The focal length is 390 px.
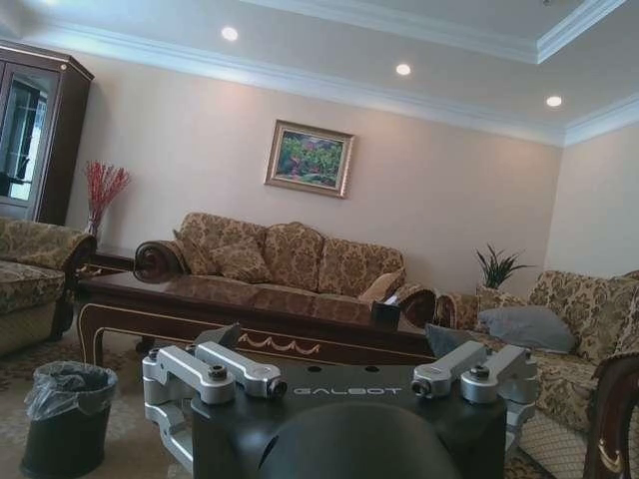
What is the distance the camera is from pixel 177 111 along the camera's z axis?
3779 millimetres

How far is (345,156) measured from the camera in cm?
389.2

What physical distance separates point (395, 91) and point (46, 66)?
10.330 feet

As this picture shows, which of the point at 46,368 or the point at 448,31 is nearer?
the point at 46,368

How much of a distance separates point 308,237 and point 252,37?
1819 millimetres

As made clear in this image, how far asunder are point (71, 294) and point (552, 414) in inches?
102.62

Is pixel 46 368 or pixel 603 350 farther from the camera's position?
pixel 603 350

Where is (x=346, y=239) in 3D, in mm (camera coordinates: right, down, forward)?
(309, -25, 3893)

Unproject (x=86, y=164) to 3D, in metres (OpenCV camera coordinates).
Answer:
(-2.199, -0.752, 3.708)

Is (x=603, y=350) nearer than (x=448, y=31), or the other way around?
(x=603, y=350)

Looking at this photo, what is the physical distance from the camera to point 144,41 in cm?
372.9

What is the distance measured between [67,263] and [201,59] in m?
2.490

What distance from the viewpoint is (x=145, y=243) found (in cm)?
279.2

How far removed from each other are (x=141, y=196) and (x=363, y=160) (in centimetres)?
220.2

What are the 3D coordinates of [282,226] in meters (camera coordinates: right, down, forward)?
(-0.317, -0.155, 3.677)

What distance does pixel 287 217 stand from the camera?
3.854 metres

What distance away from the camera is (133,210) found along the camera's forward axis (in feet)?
12.263

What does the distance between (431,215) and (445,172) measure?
18.33 inches

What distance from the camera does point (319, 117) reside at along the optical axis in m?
3.885

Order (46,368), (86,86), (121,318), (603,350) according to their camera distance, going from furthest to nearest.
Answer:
1. (86,86)
2. (603,350)
3. (121,318)
4. (46,368)

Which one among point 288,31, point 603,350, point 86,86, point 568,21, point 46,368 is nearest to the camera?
point 46,368

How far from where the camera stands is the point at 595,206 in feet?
11.587

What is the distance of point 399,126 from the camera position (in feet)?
12.953
